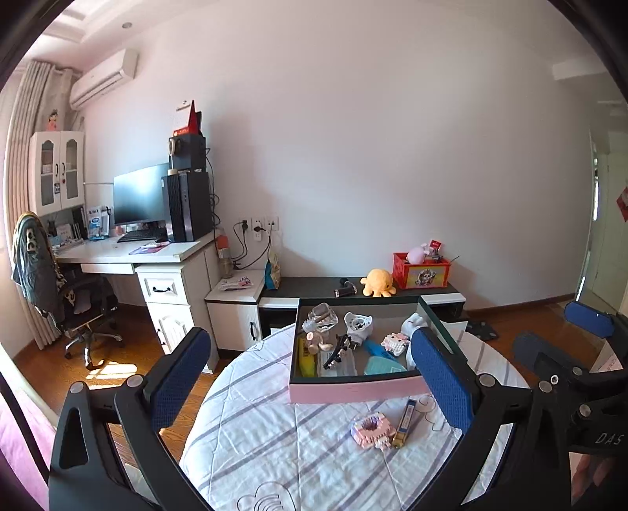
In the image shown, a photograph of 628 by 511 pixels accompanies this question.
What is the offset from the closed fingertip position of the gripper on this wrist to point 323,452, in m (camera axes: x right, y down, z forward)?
(0.018, 0.204, 0.098)

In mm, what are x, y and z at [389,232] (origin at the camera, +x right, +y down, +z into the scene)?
(502, -163, 1445)

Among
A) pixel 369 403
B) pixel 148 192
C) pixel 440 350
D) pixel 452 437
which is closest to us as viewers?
pixel 440 350

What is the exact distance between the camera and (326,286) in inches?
55.26

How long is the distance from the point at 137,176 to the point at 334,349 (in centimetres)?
156.5

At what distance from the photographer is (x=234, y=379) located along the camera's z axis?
1.147 ft

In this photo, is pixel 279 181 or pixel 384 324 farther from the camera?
pixel 279 181

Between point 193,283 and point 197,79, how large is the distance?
1.336 meters

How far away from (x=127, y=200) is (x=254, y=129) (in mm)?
967

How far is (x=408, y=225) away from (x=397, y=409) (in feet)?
4.323

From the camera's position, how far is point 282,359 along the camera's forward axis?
407 mm

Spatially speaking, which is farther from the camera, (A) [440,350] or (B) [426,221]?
(B) [426,221]

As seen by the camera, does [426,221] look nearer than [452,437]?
No

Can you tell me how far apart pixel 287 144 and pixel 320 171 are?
258 mm

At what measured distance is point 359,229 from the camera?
144.5cm

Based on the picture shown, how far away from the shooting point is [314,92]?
47.44 inches

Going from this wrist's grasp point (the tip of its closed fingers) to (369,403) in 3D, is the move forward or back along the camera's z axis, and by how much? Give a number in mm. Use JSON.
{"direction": "forward", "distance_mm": 176}

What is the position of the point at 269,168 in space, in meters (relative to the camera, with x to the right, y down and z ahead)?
(-0.231, -0.532, 1.348)

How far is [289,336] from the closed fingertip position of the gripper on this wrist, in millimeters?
362

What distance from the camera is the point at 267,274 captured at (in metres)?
1.338

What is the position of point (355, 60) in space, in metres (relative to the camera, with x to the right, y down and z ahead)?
(0.289, -1.245, 1.122)

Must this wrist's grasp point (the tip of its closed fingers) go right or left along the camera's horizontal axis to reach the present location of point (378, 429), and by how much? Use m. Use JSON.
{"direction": "right", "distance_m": 0.087}

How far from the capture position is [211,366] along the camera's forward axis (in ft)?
3.943

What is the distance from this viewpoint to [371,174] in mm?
1345

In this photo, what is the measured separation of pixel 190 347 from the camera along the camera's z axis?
86 mm

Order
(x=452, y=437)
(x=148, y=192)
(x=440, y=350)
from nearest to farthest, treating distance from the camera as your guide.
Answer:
1. (x=440, y=350)
2. (x=452, y=437)
3. (x=148, y=192)

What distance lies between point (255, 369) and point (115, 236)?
178.1 centimetres
